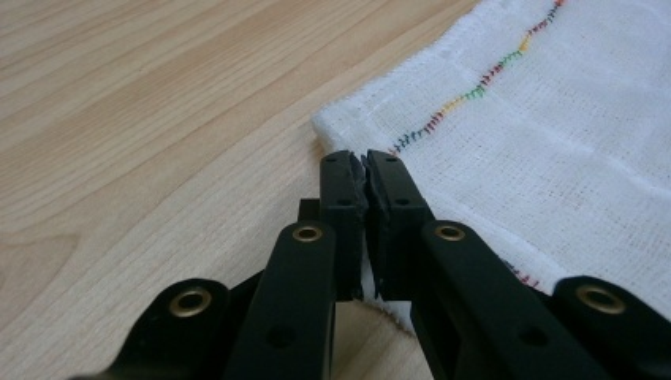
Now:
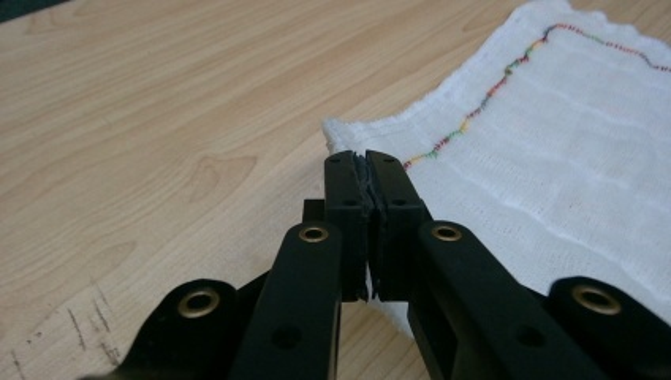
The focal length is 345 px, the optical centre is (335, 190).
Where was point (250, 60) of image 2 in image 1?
[93, 55]
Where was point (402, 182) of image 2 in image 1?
on the gripper
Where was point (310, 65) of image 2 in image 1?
[192, 59]
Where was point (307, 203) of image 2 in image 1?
on the gripper
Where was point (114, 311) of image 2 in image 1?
out of view
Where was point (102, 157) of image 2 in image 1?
out of view
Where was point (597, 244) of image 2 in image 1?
hidden
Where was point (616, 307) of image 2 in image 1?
on the gripper
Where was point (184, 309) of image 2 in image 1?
on the gripper
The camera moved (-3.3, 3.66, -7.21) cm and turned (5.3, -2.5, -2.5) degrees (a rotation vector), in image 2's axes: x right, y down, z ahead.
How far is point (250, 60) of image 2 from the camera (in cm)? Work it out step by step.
In image 1: (93, 55)
Lens distortion: small
With the camera's turn undone = (93, 55) rotated by (-5.3, 2.5, 2.5) degrees = (127, 84)
Shift in x = 127 − 250 = -123 px
Pixels from centre = 127 − 335 = -208 px
Depth = (focal length × move right − pixels from centre × move ahead) ÷ shift = (345 × (-3.3) − (-208) × (-7.21)) ÷ (-123) = (-1138.5 − 1499.68) ÷ (-123) = -2638.18 ÷ (-123) = 21.4 cm
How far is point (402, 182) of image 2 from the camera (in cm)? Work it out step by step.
In image 1: it moves with the camera, so can't triangulate
Depth ≈ 9.2 cm
